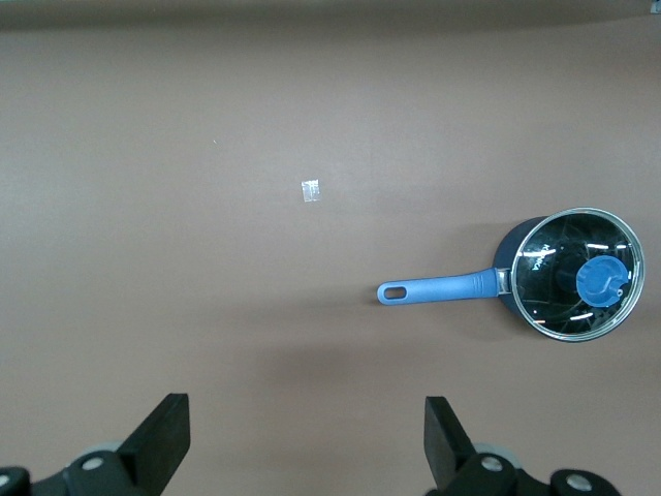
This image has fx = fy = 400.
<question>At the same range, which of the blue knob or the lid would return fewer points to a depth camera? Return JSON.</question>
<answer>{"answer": "the blue knob"}</answer>
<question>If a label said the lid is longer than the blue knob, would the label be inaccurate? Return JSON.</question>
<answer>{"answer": "no"}</answer>
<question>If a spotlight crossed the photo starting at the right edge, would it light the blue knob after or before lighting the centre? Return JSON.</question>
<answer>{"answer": "before"}</answer>
